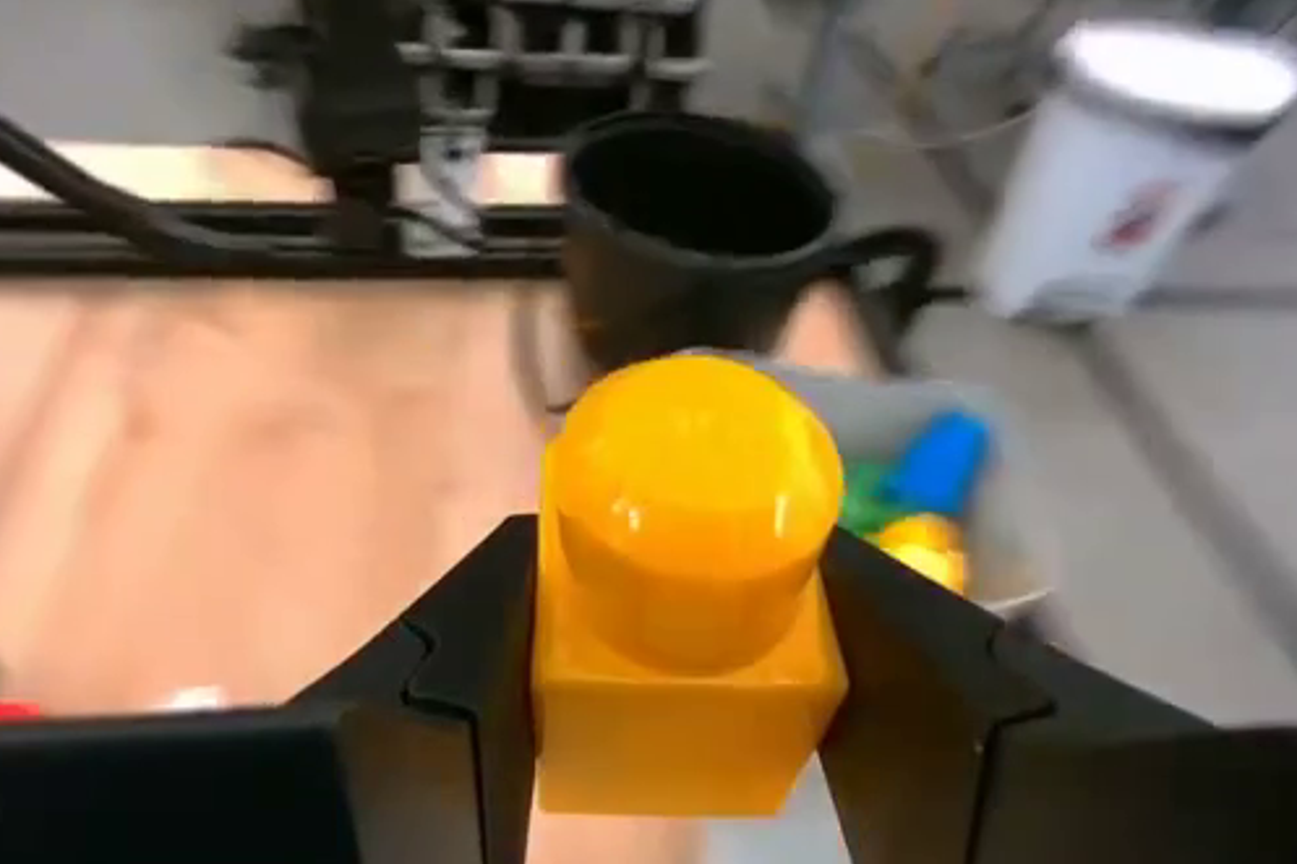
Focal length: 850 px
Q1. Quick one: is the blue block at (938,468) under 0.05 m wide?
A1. Yes

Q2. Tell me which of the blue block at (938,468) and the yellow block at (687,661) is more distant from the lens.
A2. The blue block

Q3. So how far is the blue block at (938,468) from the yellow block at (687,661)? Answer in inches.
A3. 16.3 in

